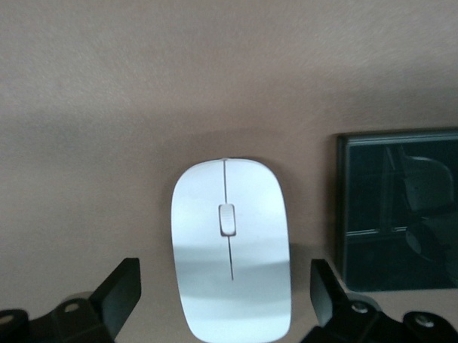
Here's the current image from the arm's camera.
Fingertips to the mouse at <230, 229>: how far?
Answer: It's 4.3 centimeters.
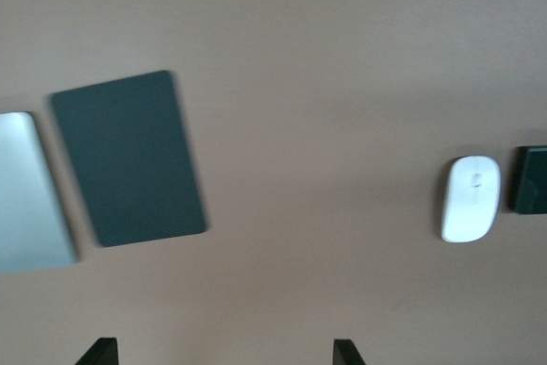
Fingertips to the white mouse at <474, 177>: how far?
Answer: It's 40.9 centimeters.
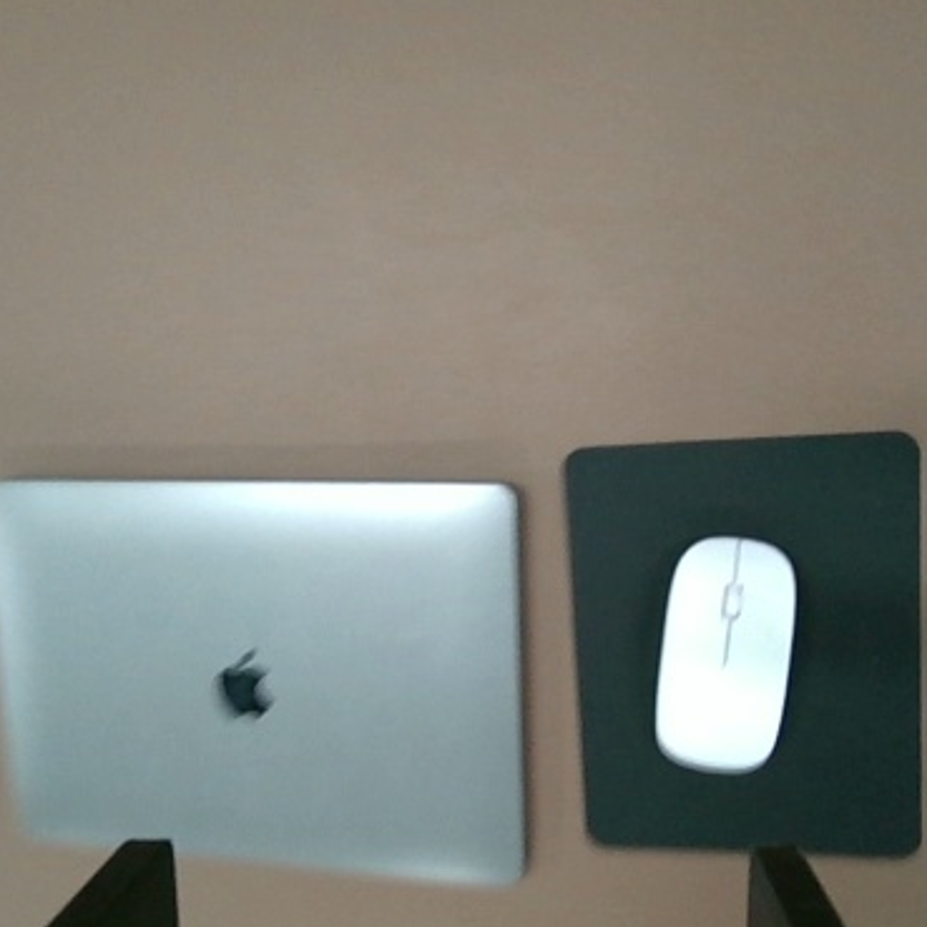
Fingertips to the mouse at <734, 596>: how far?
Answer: It's 31.1 centimeters.
